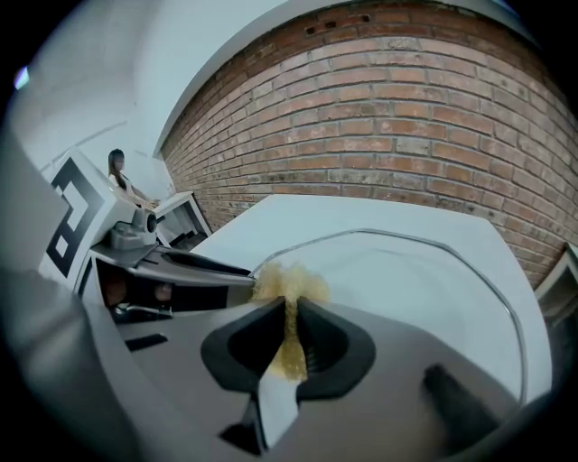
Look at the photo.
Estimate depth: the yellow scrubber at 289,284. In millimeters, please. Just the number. 118
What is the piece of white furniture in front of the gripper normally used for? Putting things on or working at
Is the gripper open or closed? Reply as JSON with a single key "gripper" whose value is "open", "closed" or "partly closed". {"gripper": "partly closed"}
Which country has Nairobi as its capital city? Nairobi is the capital city of Kenya.
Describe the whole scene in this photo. A gripper with dark fingers is over a white table, with a fluffy yellowish item between its fingers. Behind the table is a brick wall beside a white wall, and a person with long dark hair is in the background on the left. The wide-angle lens makes the view look curved, with dark corners.
